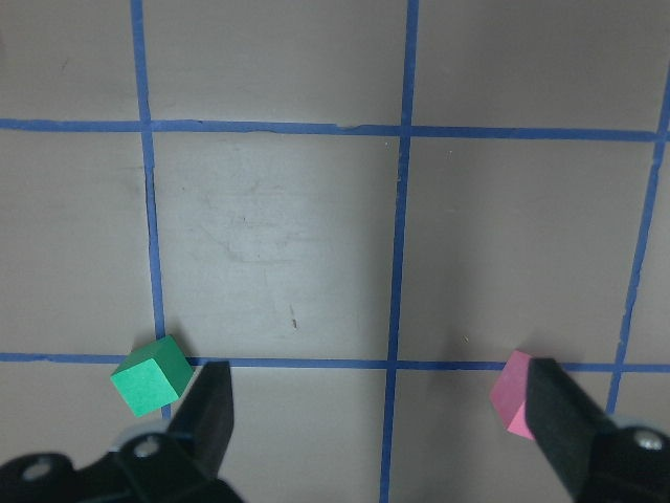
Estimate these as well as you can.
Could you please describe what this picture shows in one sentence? A green cube and a pink block sit on a light grey surface marked with a grid of blue lines, with dark gripper fingers visible at the bottom corners.
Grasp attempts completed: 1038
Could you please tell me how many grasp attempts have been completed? 1038 grasp attempts have been completed.
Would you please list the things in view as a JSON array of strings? ["green cube", "pink block", "blue grid lines", "grey surface", "black gripper fingers"]
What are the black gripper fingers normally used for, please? Grasping and holding objects.
Please report the distance between the lens and the green cube located at column 151, row 375. In millimeters, please. 458 mm
